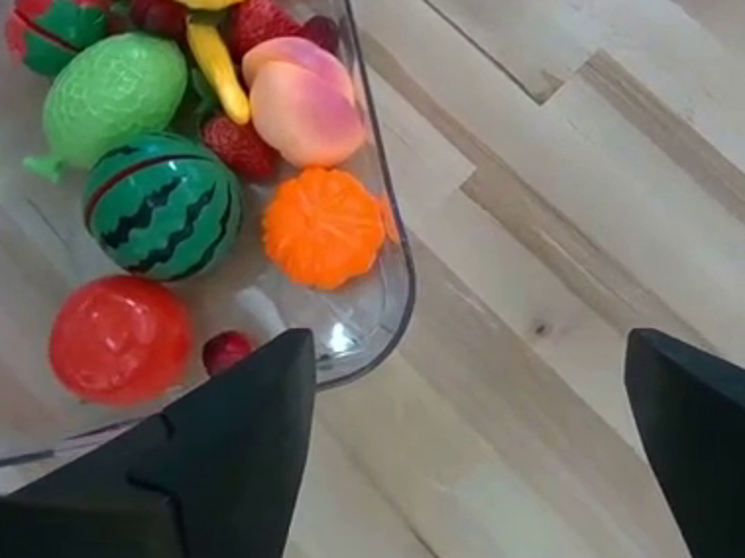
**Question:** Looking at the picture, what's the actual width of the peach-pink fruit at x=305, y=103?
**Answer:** Approximately 43 millimetres.

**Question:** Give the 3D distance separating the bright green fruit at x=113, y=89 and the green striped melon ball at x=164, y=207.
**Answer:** Approximately 64 millimetres.

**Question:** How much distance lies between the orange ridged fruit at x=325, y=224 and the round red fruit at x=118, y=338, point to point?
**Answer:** Approximately 92 millimetres.

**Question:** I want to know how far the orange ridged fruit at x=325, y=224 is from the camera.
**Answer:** Approximately 265 millimetres.

